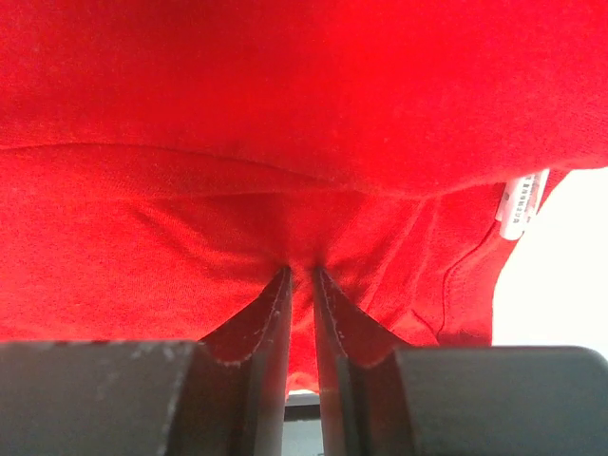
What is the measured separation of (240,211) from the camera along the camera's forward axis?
4.83 inches

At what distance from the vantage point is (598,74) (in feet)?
0.273

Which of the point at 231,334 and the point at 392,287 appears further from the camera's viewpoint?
the point at 392,287

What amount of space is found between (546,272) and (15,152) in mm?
205

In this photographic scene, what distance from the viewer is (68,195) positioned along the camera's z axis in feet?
0.348

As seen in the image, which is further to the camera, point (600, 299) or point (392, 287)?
point (600, 299)

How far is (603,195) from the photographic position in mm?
139

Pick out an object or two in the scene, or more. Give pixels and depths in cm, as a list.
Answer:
- red t-shirt [286, 94]: 9.4 cm
- white label [521, 204]: 11.3 cm

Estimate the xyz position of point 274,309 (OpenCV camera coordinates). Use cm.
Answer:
(-0.9, 2.1, 9.8)

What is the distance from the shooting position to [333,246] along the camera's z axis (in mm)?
136

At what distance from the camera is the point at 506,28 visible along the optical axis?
0.084m

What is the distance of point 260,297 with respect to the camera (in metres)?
0.107

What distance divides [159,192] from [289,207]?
4.1 cm

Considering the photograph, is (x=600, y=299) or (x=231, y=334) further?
(x=600, y=299)

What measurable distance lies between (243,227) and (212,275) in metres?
0.025

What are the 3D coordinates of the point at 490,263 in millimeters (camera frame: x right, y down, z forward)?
(79, 13, 156)

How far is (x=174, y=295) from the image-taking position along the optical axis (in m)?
0.142

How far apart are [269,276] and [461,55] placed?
9.6 cm
